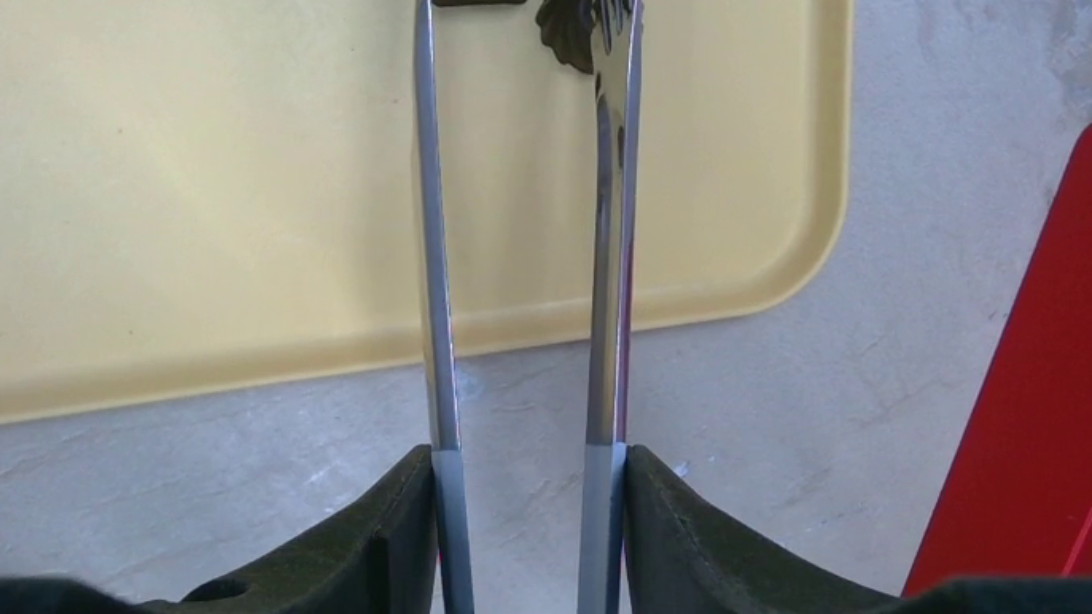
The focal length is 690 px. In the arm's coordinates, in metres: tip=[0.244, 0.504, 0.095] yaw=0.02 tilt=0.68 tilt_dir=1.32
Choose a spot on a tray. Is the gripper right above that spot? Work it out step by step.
Tray: pixel (134, 236)
Going straight down, the gripper lands at: (483, 378)
Offset right in the image ≈ -0.096 m
Offset up in the image ≈ 0.046 m
Image right, in the arm's axes = (cos(yaw), sin(yaw)) = (cos(0.02), sin(0.02)) = (1.000, 0.020)
Image up, in the arm's axes = (-sin(yaw), cos(yaw)) = (-0.020, 1.000)
Move = offset right × image right + offset up × image up = -0.096 × (1.000, 0.020) + 0.046 × (-0.020, 1.000) = (-0.097, 0.044) m
Goal = tip + move = (0.244, 0.504) + (-0.097, 0.044) = (0.147, 0.548) m
Length of the move = √((-0.097)² + 0.044²) = 0.107 m
Lined up (within 0.02 m)? 0.107 ≥ 0.02, so no
